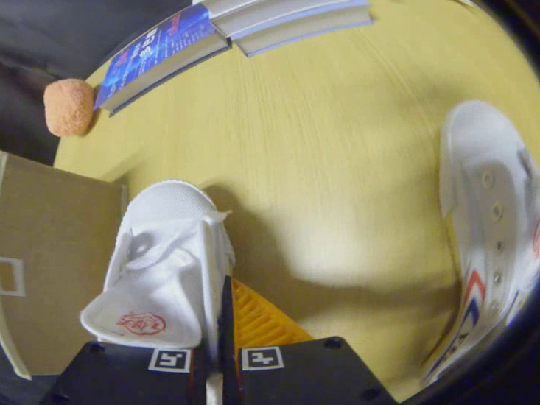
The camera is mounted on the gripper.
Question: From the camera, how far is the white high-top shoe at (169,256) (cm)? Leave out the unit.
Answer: 12.7

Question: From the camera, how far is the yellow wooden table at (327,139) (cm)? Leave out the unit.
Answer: 18.6

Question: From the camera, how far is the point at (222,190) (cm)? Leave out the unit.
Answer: 21.3

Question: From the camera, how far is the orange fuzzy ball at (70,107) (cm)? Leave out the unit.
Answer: 31.1

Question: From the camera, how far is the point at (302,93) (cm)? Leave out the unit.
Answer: 20.1

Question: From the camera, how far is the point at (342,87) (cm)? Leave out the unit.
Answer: 18.7

